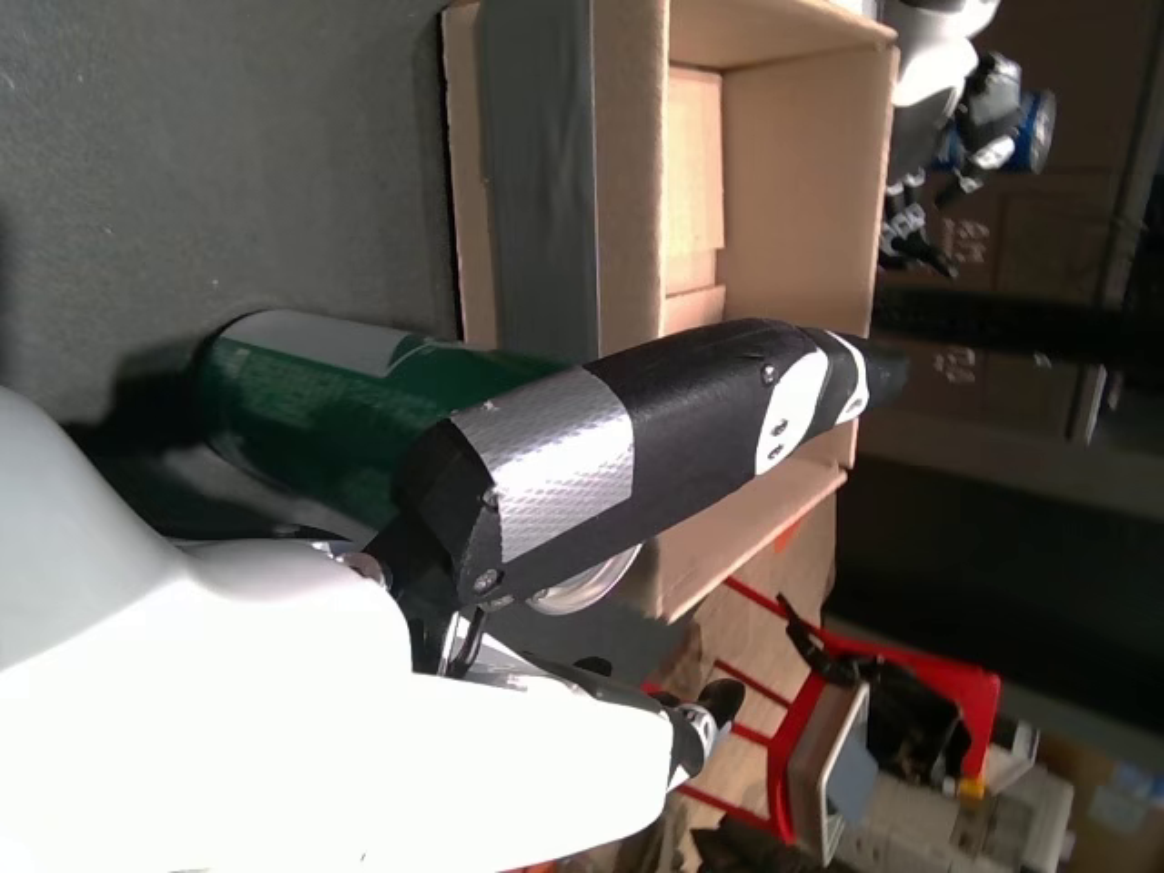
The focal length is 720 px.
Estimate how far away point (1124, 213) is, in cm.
183.6
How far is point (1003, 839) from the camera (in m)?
2.91
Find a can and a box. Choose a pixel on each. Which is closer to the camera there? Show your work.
Can: pixel (344, 410), depth ~ 16.1 cm
Box: pixel (562, 148), depth ~ 22.4 cm
Depths: 16.1 < 22.4
Answer: can
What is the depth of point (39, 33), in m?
0.16
